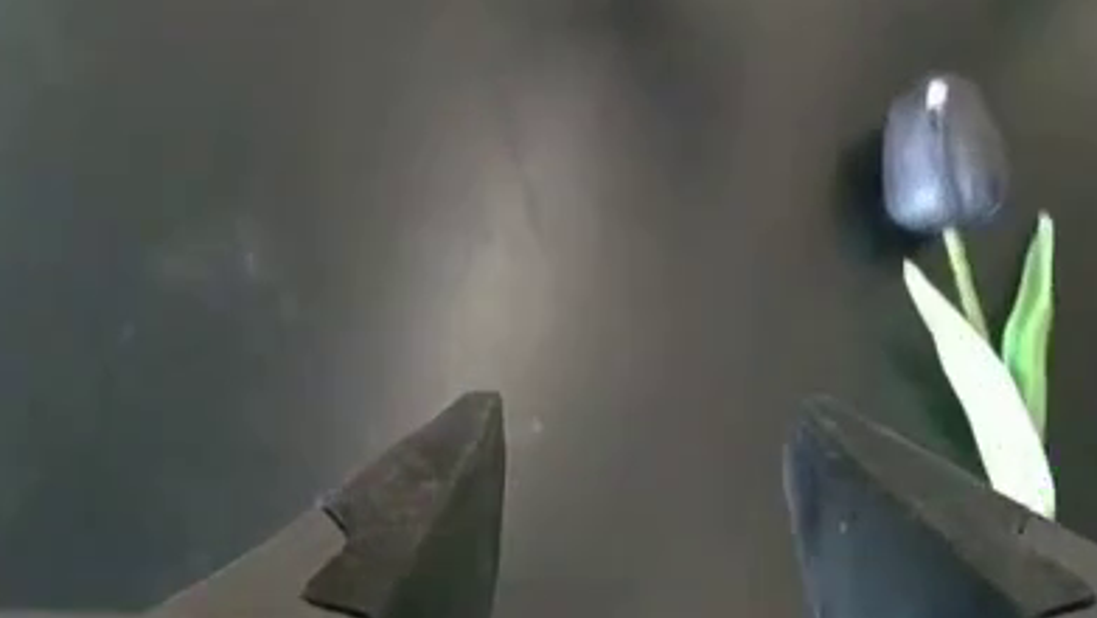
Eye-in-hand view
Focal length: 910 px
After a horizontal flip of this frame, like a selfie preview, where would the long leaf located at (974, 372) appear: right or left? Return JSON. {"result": "left"}
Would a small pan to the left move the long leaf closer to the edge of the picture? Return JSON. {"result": "yes"}
